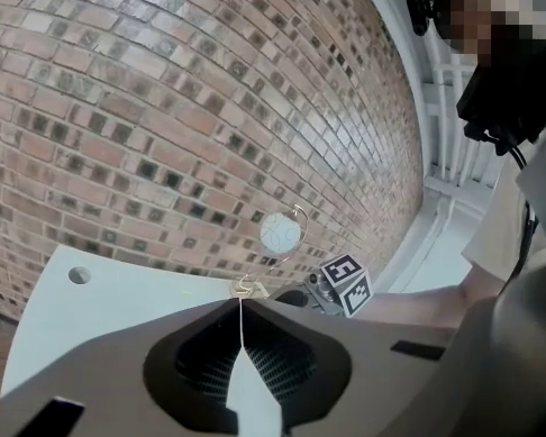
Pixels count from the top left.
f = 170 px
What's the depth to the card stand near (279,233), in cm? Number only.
54.4
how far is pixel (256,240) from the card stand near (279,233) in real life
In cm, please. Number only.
18.9
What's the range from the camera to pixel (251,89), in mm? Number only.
414
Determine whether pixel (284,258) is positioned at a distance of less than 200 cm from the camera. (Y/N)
Y.
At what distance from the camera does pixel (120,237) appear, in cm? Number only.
38.7
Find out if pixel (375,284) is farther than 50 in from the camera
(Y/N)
Y.
